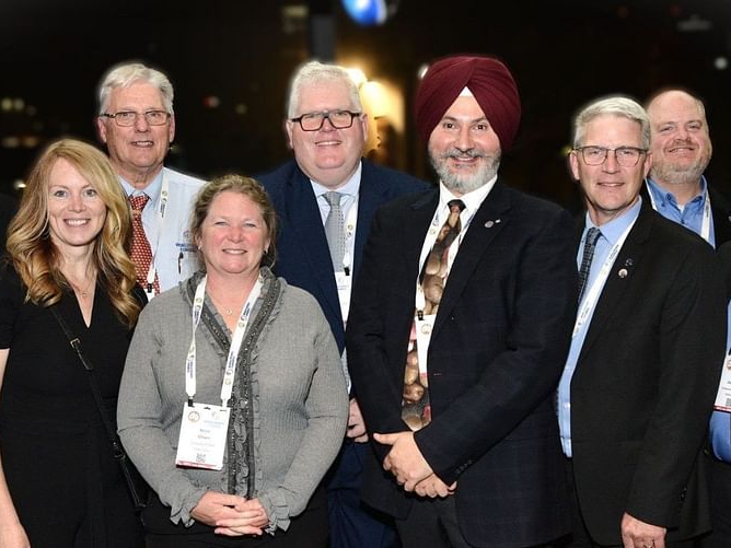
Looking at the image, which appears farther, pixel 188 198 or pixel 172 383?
pixel 188 198

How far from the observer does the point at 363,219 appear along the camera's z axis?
150 inches

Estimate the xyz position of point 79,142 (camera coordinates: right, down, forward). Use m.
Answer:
(-1.00, -0.46, 3.32)

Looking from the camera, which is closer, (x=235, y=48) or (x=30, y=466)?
(x=30, y=466)

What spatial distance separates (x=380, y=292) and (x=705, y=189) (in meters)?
2.10

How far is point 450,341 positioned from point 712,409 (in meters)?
0.91

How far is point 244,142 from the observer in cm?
1351

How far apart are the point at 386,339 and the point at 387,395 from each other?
0.19 metres

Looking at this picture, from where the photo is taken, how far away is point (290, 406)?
3024 millimetres

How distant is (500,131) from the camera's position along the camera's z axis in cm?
309

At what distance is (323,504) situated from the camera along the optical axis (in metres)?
3.13

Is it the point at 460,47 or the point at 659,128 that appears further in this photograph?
the point at 460,47

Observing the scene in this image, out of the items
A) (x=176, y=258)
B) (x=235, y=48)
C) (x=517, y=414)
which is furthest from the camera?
(x=235, y=48)

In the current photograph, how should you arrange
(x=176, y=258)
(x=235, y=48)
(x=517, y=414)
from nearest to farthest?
1. (x=517, y=414)
2. (x=176, y=258)
3. (x=235, y=48)

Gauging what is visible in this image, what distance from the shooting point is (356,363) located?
3.11 meters

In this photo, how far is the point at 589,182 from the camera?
3.30 m

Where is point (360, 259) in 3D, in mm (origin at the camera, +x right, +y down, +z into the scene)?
(-19, -55, 3705)

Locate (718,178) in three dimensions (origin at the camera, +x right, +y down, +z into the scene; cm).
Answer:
(494, -133, 1331)

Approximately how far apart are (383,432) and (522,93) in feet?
34.3

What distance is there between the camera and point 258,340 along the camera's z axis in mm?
3015

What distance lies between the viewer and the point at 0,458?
3.08m

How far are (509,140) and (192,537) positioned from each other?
64.2 inches

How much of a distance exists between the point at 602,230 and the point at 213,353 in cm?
139
